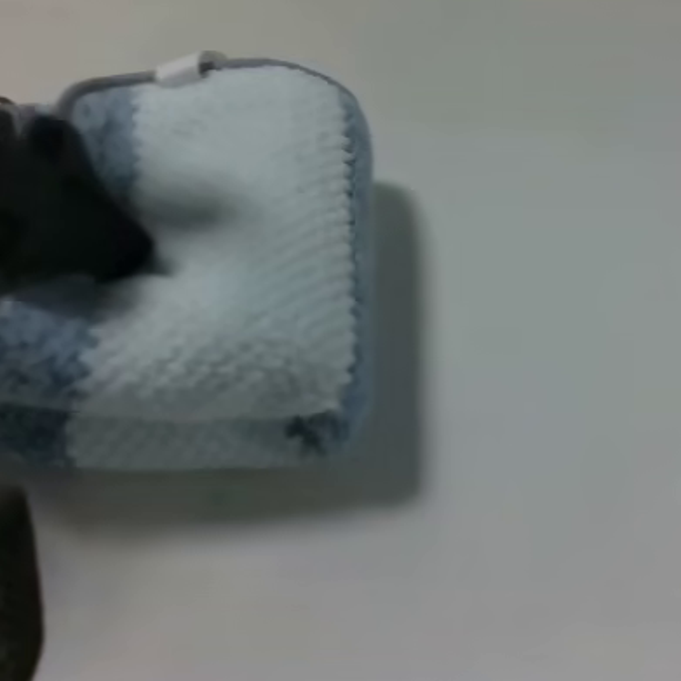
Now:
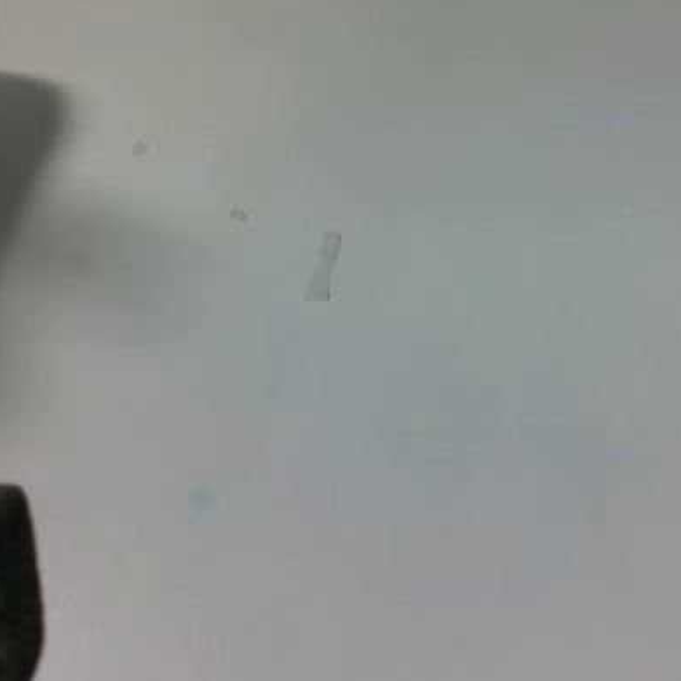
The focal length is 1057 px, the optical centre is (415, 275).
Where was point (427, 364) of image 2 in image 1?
[442, 365]
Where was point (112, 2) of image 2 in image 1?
[123, 5]
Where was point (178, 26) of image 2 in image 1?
[189, 29]
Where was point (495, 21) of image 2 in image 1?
[504, 22]
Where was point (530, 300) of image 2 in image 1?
[544, 300]
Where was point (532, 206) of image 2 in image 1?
[544, 206]
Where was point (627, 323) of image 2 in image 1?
[641, 322]
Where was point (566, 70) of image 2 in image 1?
[576, 70]
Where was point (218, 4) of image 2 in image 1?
[228, 7]
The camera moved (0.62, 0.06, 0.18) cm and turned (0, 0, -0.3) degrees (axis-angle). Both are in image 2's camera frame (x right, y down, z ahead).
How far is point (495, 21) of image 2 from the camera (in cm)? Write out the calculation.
Match in image 1: (504, 22)
Lens distortion: small
With the camera's turn undone = (504, 22) rotated by (0, 0, 0.3) degrees = (505, 22)
Disparity in x = 505 - 495 = 10 px
Pixels from centre = 505 - 415 = 90 px
Depth = (focal length · move right - pixels from centre · move ahead) / disparity = (1057 · 0.62 - 90 · 0.18) / 10 = (655.34 - 16.2) / 10 = 639.14 / 10 = 63.9 cm
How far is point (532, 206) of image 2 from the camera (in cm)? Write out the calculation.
Match in image 1: (544, 206)
Lens distortion: small
With the camera's turn undone = (544, 206) rotated by (0, 0, 0.3) degrees = (544, 207)
Disparity in x = 544 - 532 = 12 px
Pixels from centre = 544 - 415 = 129 px
Depth = (focal length · move right - pixels from centre · move ahead) / disparity = (1057 · 0.62 - 129 · 0.18) / 12 = (655.34 - 23.22) / 12 = 632.12 / 12 = 52.7 cm
